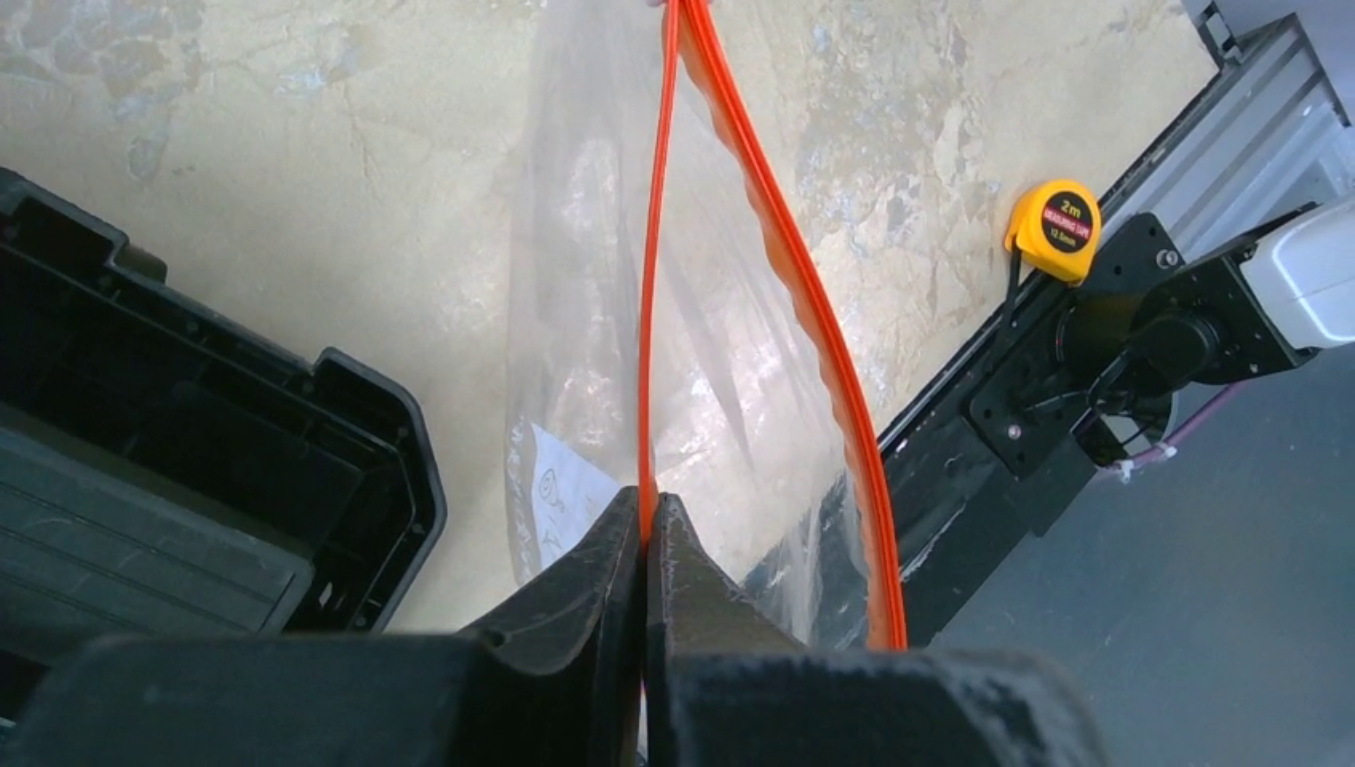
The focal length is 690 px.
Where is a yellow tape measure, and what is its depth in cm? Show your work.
Position in the image: (1052, 238)
Opposite edges: (1041, 270), (1069, 180)
Span in the image = √((1069 - 1041)² + (270 - 180)²) = 94 px
True span ≈ 6.0 cm
Distance = focal length × true span / span in the image = 690 × 6.0 / 94 = 44.0 cm
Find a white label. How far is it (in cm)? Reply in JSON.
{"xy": [576, 491], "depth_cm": 37.8}
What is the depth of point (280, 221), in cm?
33.5
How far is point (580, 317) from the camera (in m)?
0.375
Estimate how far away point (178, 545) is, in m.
0.183
